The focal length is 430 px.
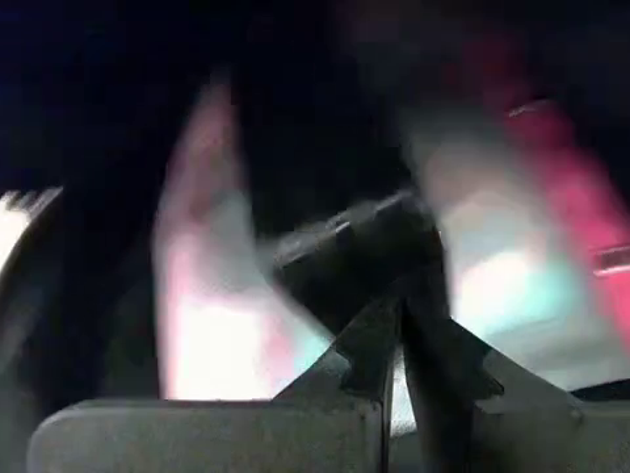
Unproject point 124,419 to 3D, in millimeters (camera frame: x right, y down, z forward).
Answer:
(-15, 15, 36)

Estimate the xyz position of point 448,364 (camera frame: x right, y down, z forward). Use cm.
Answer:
(2.2, 2.1, 6.7)

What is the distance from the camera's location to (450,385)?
2.48 inches

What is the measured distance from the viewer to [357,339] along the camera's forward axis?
0.077m

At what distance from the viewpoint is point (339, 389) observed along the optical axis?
0.060 metres

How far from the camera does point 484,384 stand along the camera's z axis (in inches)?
2.34

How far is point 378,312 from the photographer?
0.091 m

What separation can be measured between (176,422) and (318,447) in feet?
0.039

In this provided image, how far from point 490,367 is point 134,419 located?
5.1cm

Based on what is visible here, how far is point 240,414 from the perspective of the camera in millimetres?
35

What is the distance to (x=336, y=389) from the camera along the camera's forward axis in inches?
2.38

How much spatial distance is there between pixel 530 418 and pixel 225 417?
0.029m

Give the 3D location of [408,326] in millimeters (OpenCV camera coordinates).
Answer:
(20, 19, 89)

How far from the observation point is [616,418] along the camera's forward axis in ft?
0.104

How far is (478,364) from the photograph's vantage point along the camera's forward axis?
6.5cm
